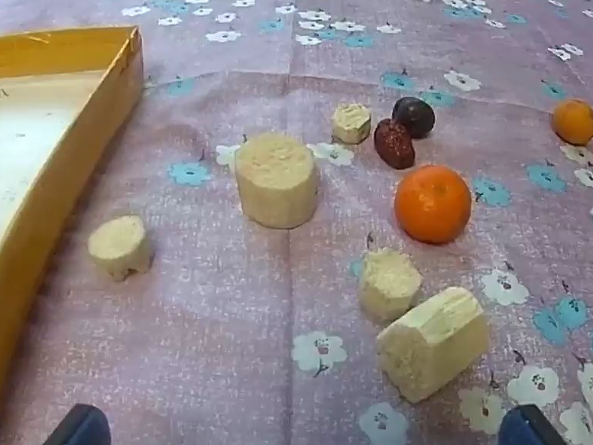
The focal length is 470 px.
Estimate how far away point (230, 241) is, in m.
0.211
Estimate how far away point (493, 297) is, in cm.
18.7
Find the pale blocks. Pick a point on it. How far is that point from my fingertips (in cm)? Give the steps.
Where the fingertips would meet: at (301, 394), depth ≈ 13.1 cm
Pale blocks: at (277, 180), depth ≈ 19.8 cm
Forward = object depth − fingertip depth = 19.8 − 13.1 = 6.7 cm
Right of the fingertips ≈ -1.0 cm
Down from the fingertips ≈ -7.4 cm
Total distance = √(forward² + right² + down²) = √(6.7² + (-1.0)² + (-7.4)²) = 10.0 cm
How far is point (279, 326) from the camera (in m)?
0.185
